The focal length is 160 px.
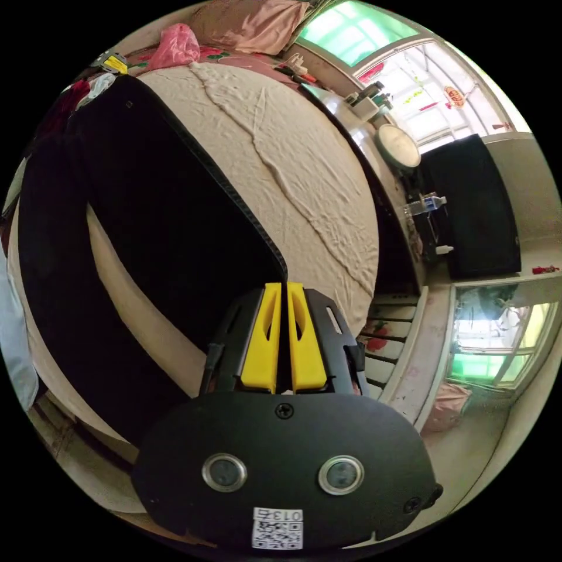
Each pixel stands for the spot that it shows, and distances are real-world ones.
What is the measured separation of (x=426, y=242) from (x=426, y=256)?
0.102 m

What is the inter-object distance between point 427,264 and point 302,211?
1.059 metres

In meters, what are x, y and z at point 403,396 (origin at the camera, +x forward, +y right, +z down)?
(0.531, 0.557, 0.509)

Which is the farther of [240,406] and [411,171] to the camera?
[411,171]

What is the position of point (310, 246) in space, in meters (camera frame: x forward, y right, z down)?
(0.425, 0.074, -0.105)

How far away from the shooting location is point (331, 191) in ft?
1.569

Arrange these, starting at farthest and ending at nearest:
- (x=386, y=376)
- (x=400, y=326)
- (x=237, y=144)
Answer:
(x=400, y=326)
(x=386, y=376)
(x=237, y=144)

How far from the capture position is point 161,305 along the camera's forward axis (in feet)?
0.820

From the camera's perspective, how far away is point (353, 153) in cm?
58.3

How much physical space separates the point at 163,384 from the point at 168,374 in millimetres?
24

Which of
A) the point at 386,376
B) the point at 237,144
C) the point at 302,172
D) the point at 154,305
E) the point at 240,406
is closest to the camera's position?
the point at 240,406

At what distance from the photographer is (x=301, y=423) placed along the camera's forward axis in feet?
0.136

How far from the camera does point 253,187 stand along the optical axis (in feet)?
1.144

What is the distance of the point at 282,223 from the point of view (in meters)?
0.385

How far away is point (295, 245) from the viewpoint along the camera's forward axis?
1.316 ft

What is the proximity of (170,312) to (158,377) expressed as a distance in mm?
131

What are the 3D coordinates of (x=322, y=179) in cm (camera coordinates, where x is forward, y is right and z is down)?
(46.3, 13.1, -34.7)

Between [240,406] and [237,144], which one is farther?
[237,144]

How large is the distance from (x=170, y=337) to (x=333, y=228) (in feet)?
1.658

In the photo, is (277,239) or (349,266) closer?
(277,239)

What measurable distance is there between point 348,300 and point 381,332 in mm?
577

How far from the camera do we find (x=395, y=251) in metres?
0.823

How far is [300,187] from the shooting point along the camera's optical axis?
1.361 ft
